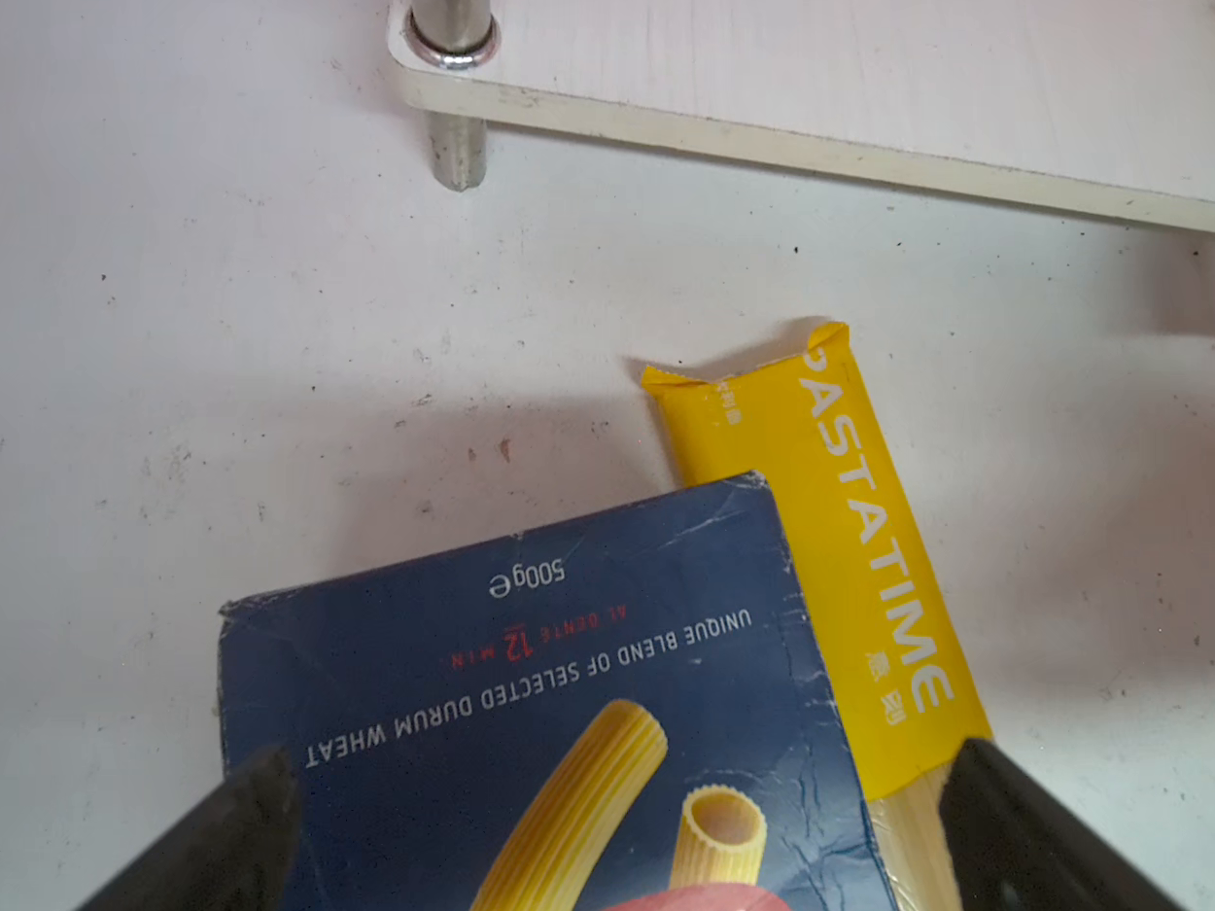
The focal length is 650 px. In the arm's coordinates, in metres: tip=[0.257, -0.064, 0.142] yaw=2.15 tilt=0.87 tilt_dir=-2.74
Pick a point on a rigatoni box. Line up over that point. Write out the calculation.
Rigatoni box: pixel (548, 710)
Spot straight below the gripper: (555, 756)
Offset right in the picture ≈ -0.003 m
Offset up in the picture ≈ 0.009 m
Picture right, in the arm's axes = (cos(yaw), sin(yaw)) = (cos(2.15), sin(2.15)) = (-0.547, 0.837)
Picture up, in the arm's axes = (-sin(yaw), cos(yaw)) = (-0.837, -0.547)
Move = offset right × picture right + offset up × picture up = -0.003 × (-0.547, 0.837) + 0.009 × (-0.837, -0.547) = (-0.006, -0.007) m
Goal = tip + move = (0.257, -0.064) + (-0.006, -0.007) = (0.251, -0.071) m
Distance to move = √((-0.006)² + (-0.007)²) = 0.009 m
Already lined up (within 0.02 m)? 0.009 < 0.02, so yes
